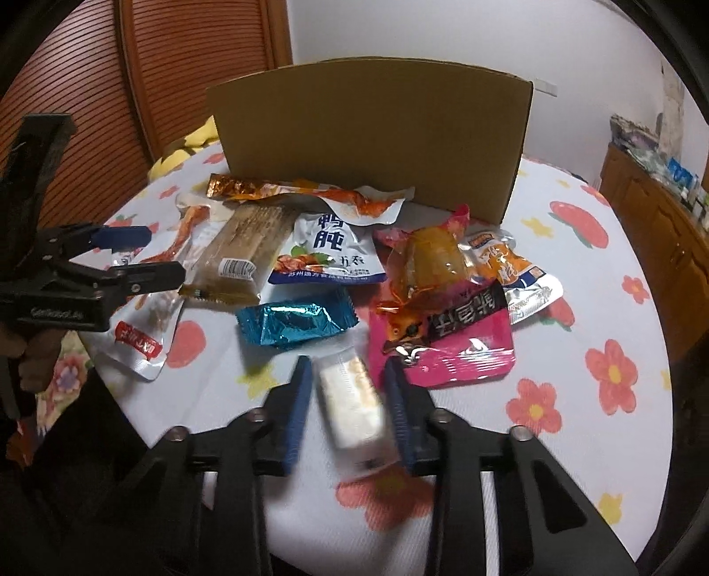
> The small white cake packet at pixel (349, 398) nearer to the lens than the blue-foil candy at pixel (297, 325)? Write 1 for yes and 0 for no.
1
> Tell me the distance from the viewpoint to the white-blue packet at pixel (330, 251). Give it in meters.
0.163 m
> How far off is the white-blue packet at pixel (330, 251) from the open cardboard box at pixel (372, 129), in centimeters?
10.6 cm
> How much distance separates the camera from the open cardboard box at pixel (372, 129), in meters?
0.182 m
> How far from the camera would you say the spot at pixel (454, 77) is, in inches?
4.9 in
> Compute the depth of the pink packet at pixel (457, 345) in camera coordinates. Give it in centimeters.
12.7 cm
